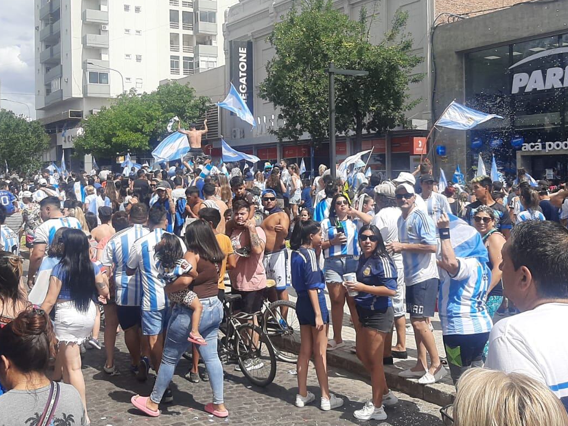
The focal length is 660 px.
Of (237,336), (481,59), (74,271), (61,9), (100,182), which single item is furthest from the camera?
(61,9)

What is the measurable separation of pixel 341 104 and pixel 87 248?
1964 cm

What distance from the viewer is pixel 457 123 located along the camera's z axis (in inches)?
680

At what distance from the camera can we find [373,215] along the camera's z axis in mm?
8911

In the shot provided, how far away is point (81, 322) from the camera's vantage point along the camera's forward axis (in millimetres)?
5322

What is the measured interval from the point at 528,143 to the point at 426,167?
34.6ft

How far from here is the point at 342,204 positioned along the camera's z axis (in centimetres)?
762

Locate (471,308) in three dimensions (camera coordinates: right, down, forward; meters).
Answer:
(1.44, 0.73, 5.21)

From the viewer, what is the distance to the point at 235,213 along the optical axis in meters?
7.70

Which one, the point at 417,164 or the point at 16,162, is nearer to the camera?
the point at 417,164

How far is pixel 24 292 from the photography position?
471 centimetres

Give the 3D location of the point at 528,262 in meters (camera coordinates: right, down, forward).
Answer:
(0.87, 0.17, 2.41)

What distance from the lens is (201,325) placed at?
5857mm

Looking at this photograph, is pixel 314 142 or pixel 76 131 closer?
pixel 314 142

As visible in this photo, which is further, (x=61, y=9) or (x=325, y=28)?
(x=61, y=9)

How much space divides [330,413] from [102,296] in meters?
2.41

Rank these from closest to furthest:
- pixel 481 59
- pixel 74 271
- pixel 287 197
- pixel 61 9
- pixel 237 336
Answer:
pixel 74 271 → pixel 237 336 → pixel 287 197 → pixel 481 59 → pixel 61 9

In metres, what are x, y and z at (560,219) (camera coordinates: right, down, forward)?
(4.04, 0.08, 9.90)

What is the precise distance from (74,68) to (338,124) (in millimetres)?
41500

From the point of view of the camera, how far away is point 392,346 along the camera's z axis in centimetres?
767

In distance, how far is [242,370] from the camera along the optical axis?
7.17m

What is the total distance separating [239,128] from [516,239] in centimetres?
3625

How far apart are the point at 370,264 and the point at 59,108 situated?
210ft
